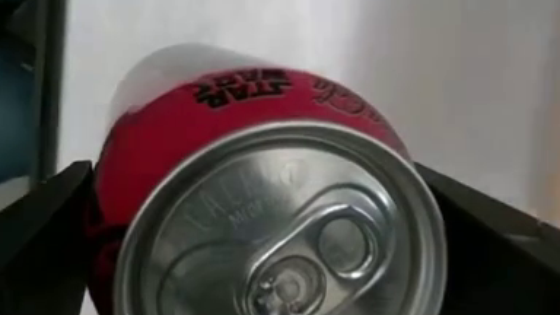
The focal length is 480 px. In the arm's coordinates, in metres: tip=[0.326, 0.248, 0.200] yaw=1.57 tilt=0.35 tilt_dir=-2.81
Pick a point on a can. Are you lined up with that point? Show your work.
Can: at (266, 225)
Going straight down, the gripper lands at: (257, 192)
Error right in the image: about 0.003 m
Error up in the image: about 0.002 m
Image right, in the arm's axes = (cos(yaw), sin(yaw)) = (cos(1.57), sin(1.57)) = (0.001, 1.000)
Image up, in the arm's axes = (-sin(yaw), cos(yaw)) = (-1.000, 0.001)
Move = error right * image right + error up * image up = 0.003 * (0.001, 1.000) + 0.002 * (-1.000, 0.001) = (-0.002, 0.003) m
New position = tip + move = (0.326, 0.248) + (-0.002, 0.003) = (0.324, 0.251) m
Distance to move = sqrt((-0.002)^2 + 0.003^2) = 0.004 m
Lined up (within 0.02 m)? 0.004 < 0.02, so yes
